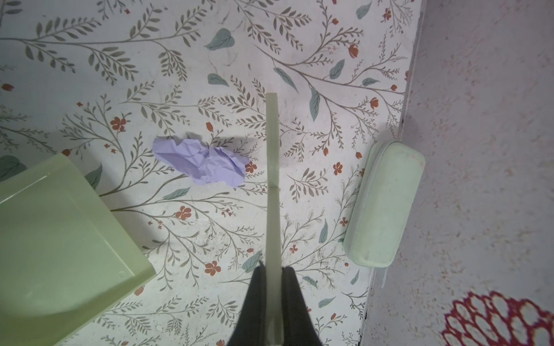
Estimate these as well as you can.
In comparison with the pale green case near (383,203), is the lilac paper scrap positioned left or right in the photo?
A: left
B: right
A
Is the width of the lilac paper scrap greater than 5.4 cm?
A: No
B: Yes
A
